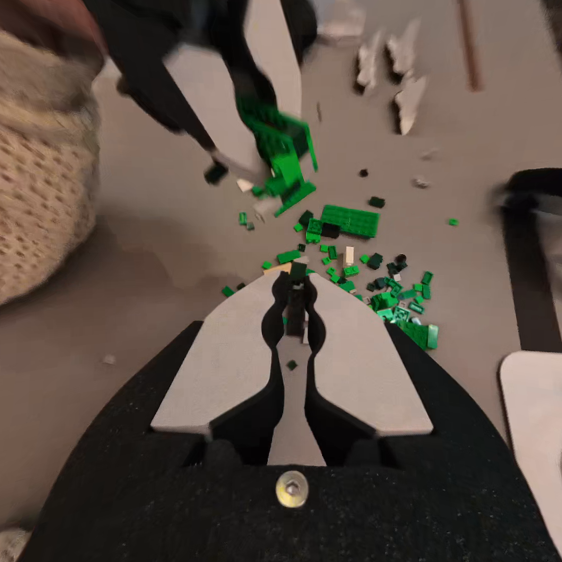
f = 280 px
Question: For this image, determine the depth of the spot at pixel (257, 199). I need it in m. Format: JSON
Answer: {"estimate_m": 0.342}

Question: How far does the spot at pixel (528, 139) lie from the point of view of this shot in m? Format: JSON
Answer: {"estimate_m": 0.429}

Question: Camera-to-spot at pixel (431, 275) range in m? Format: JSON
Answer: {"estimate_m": 0.306}

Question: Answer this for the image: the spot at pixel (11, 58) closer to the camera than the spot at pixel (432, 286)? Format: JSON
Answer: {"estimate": true}

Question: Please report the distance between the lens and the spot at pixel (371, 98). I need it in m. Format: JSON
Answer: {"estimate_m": 0.451}

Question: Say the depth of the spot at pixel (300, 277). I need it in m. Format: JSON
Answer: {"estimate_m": 0.142}

